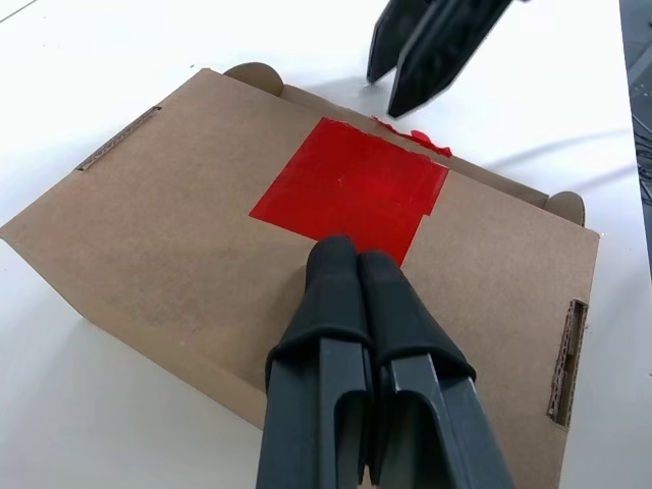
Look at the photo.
<question>Compute the depth of the red tape at (351, 187) in camera coordinates. Tell me briefly.</question>
<answer>Approximately 5.0 in.</answer>
<question>Note to self: check how much farther pixel (233, 146) is from the camera than pixel (214, 369). Tell me briefly.</question>
<answer>Approximately 1.4 in.</answer>
<question>I want to know how far pixel (276, 104) is from the camera. Tell me briefly.</question>
<answer>Maybe 5.6 in.</answer>
<question>Where along the depth axis is pixel (214, 163), counting from the camera? Tell me briefly.</question>
<answer>Looks like 4.9 in.</answer>
<question>Tell me how far into the scene pixel (562, 316) sits, measured from the camera. Tell me briefly.</question>
<answer>4.2 in from the camera.</answer>
<question>What's the distance to pixel (221, 274) from the camera position? Tell me briefly.</question>
<answer>Roughly 4.0 in.</answer>
